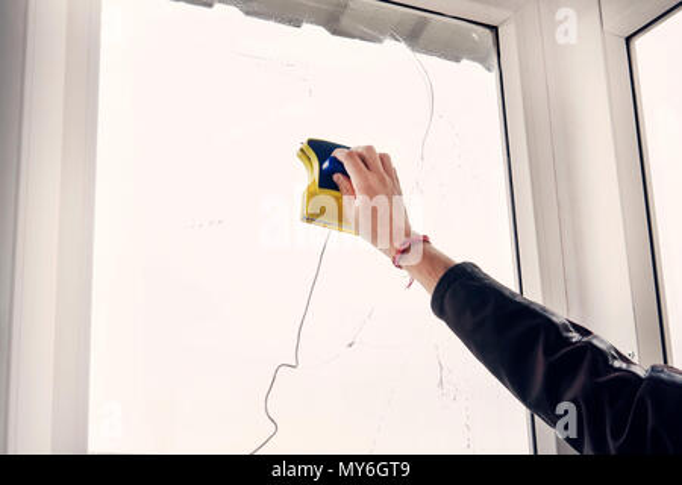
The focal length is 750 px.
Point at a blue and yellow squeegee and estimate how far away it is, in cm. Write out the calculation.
Location: (323, 185)
Edge pixels: (317, 140), (329, 228)
Size in pixels = √((329 - 317)² + (228 - 140)²) = 89 px
Physical size ≈ 11.5 cm
Depth = focal length · physical size / size in pixels = 750 · 11.5 / 89 = 96.9 cm
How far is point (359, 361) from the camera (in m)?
1.03
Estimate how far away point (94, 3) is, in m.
0.94
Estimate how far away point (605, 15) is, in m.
1.19
